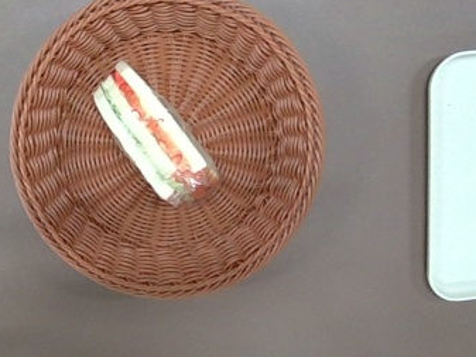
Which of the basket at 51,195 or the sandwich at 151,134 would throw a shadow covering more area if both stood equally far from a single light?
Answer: The basket
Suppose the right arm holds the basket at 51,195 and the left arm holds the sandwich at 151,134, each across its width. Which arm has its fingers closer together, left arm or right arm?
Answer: Left arm
